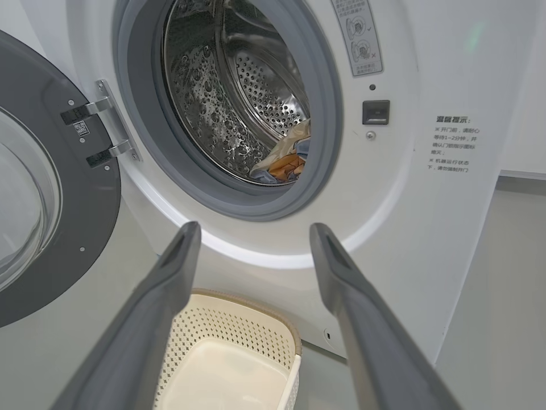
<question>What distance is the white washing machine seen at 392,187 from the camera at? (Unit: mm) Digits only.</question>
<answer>263</answer>
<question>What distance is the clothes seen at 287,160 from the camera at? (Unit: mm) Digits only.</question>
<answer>448</answer>
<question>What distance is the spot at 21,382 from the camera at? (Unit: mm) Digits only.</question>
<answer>532</answer>
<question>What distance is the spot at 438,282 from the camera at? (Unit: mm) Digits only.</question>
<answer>297</answer>
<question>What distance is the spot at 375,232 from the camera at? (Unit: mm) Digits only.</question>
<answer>296</answer>
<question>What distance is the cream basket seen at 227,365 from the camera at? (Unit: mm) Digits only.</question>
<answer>531</answer>
